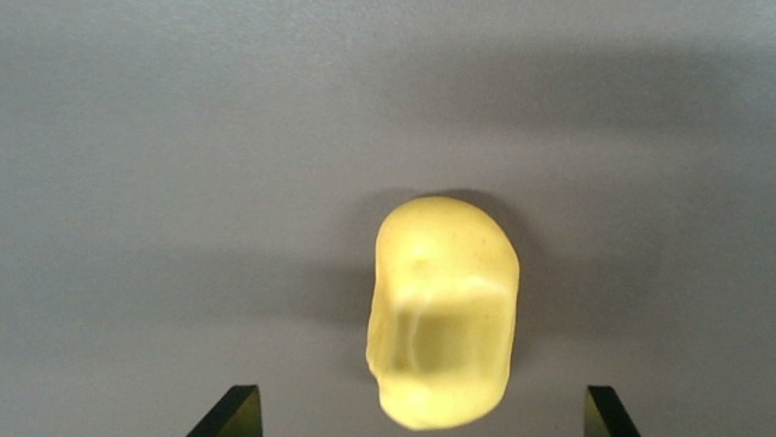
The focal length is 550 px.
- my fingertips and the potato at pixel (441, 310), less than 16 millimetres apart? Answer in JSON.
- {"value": false}
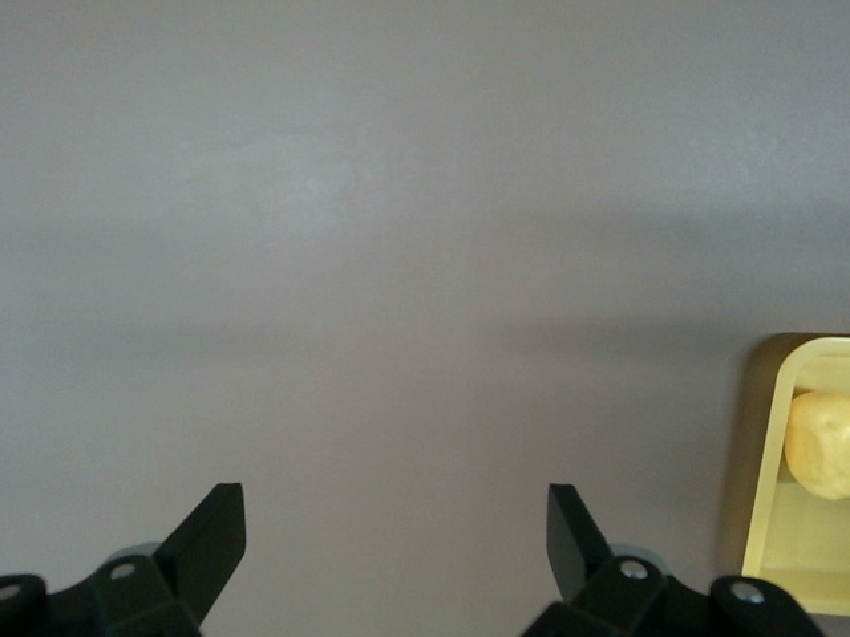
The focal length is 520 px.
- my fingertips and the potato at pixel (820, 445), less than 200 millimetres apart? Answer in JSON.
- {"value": false}
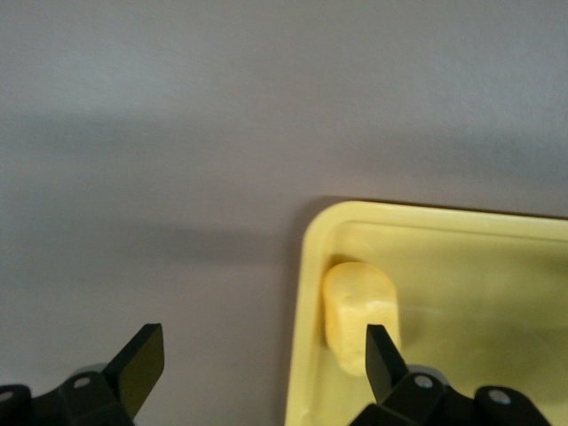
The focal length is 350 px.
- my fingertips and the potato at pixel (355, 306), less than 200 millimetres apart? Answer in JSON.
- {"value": true}
